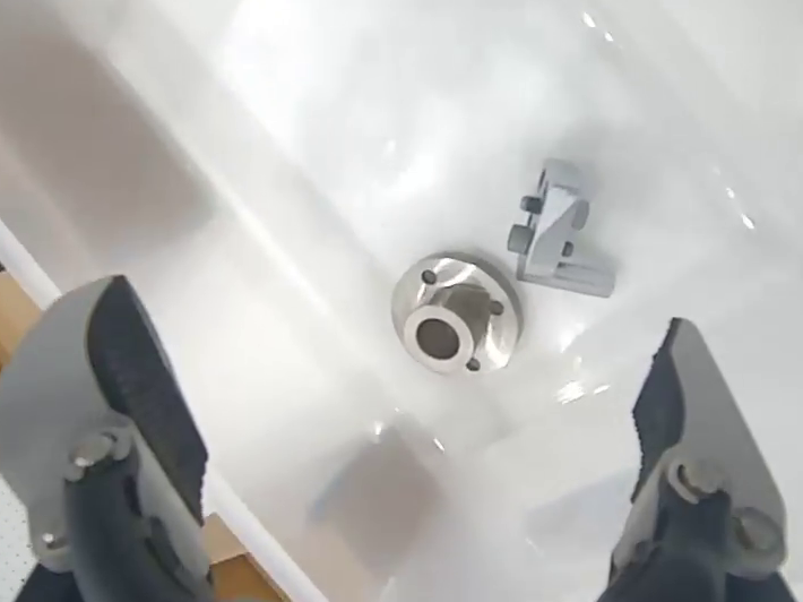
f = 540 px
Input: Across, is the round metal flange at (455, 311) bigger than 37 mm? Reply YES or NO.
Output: YES
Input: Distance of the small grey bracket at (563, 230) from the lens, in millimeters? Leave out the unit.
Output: 182
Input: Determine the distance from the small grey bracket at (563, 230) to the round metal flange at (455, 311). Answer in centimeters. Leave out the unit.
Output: 5.0
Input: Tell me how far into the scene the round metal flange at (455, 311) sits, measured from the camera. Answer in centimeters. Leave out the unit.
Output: 20.9
